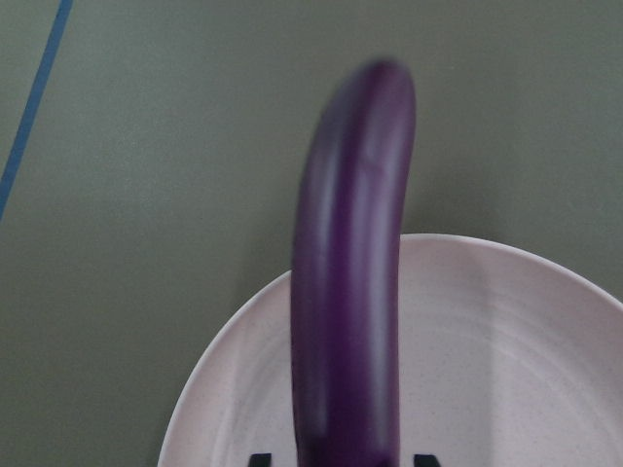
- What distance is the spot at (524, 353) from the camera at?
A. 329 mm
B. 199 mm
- B.
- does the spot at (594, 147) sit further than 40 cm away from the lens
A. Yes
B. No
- B.
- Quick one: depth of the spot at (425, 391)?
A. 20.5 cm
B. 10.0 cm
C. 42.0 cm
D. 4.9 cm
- A.
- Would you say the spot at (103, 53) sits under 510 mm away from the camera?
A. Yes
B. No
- A.
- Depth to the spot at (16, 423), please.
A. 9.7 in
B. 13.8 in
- A.
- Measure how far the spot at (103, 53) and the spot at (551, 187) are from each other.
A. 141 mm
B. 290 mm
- B.
